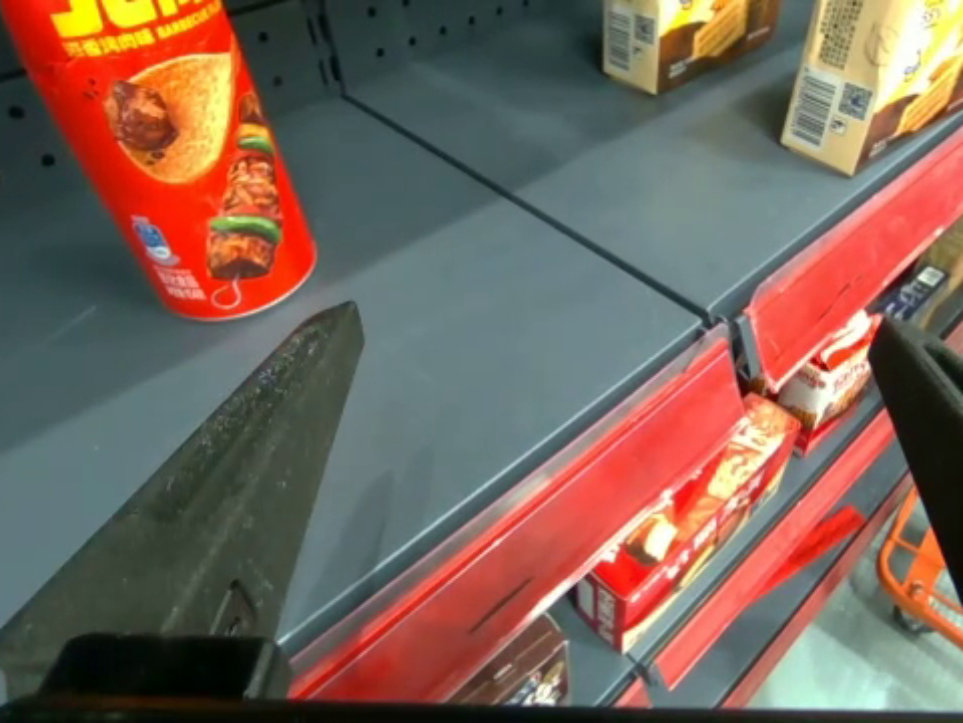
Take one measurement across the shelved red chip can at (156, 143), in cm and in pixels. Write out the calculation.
Physical size ≈ 6.1 cm
Edge pixels: (88, 173), (258, 100)
Size in pixels = √((258 − 88)² + (173 − 100)²) = 185 px
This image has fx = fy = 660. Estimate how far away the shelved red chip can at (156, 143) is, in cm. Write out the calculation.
Depth = focal length × physical size ÷ size in pixels = 660 × 6.1 ÷ 185 = 21.8 cm
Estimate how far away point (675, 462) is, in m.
0.257
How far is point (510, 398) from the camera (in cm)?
23.3
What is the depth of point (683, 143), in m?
0.344
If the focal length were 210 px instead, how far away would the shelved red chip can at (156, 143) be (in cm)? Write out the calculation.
Depth = focal length × physical size ÷ size in pixels = 210 × 6.1 ÷ 185 = 6.9 cm
